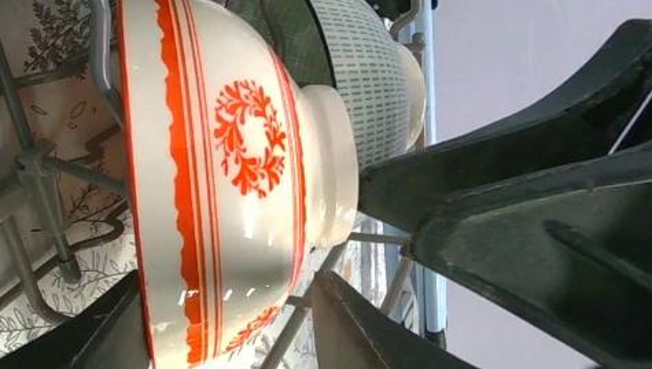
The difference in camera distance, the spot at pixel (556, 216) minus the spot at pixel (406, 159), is -3.1 centimetres.
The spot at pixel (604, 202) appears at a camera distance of 15.8 centimetres.
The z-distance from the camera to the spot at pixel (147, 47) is 11.8 centimetres.
